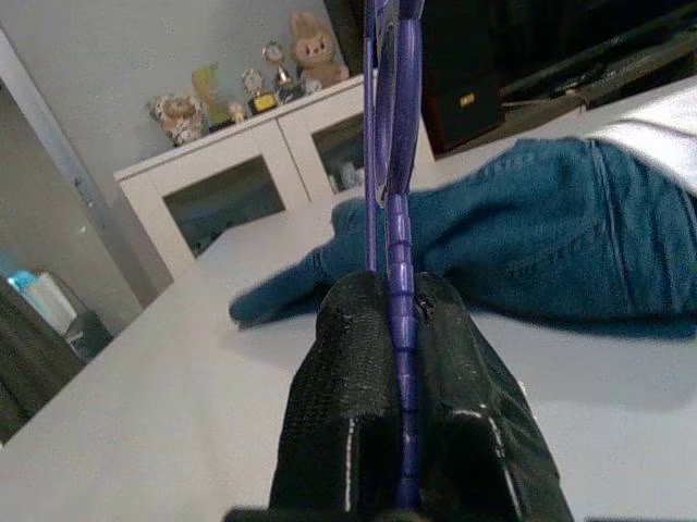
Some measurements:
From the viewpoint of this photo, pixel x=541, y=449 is 6.1 cm away.
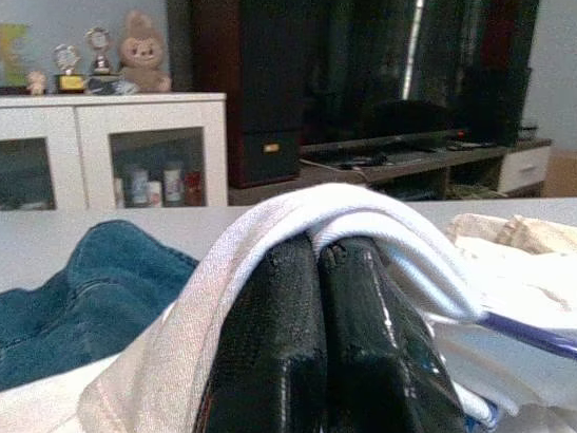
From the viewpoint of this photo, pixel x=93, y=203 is 96.8 cm away.
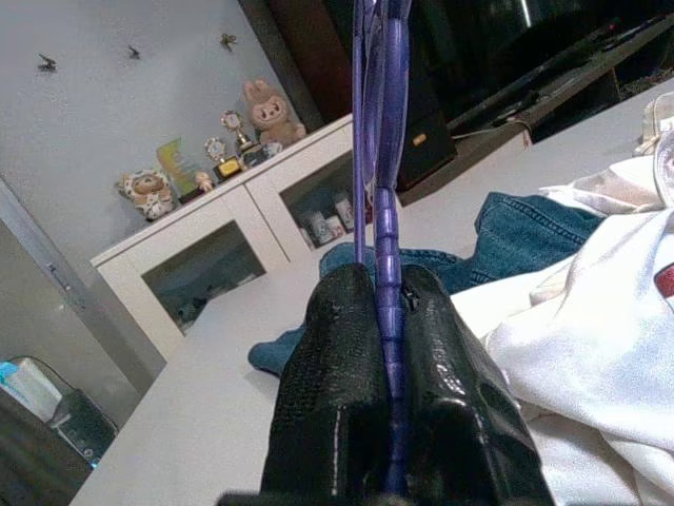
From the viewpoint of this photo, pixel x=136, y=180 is 120.8 cm away.
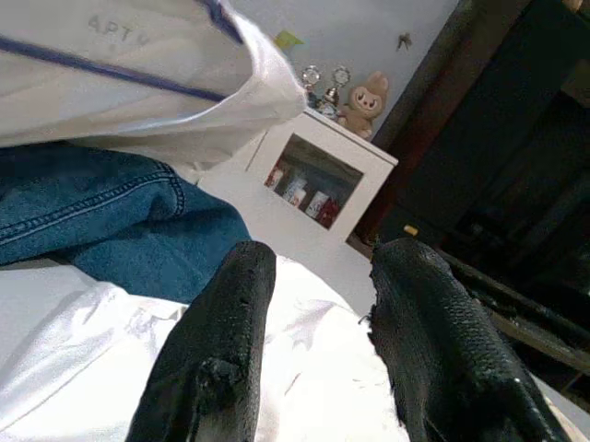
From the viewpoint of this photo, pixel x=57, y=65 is 20.3 cm away.
